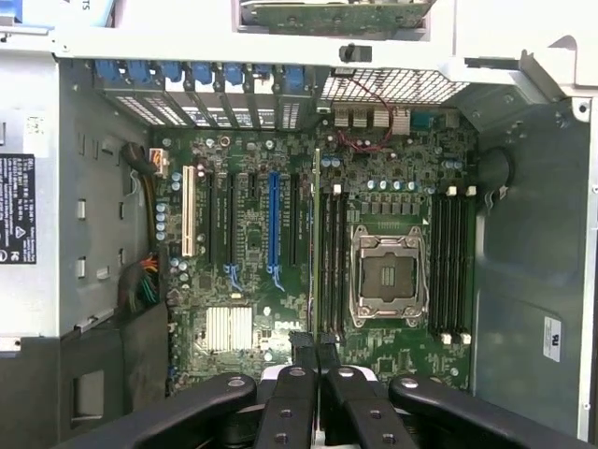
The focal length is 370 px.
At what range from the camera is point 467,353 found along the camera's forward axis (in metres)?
0.38

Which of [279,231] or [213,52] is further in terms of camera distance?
[279,231]

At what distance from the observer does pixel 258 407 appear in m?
0.10

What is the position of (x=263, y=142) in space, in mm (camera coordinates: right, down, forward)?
(-35, -85, 364)

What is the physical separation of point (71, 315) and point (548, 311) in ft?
1.10

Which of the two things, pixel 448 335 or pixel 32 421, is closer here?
pixel 32 421

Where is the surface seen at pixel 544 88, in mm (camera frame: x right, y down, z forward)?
(159, -91, 235)

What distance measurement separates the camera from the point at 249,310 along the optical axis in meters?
0.36

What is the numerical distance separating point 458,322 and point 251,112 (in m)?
0.29

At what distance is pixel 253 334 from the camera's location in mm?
368

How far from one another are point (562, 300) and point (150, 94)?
326 millimetres

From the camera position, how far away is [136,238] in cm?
33.2

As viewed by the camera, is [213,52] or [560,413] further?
[560,413]

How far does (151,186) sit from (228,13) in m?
0.20

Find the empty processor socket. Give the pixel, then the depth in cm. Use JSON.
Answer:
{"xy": [387, 276], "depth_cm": 37.2}

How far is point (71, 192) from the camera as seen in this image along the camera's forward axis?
0.749 ft

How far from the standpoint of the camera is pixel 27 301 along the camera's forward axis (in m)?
0.21

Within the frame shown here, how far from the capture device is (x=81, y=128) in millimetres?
238

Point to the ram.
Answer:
[316,243]
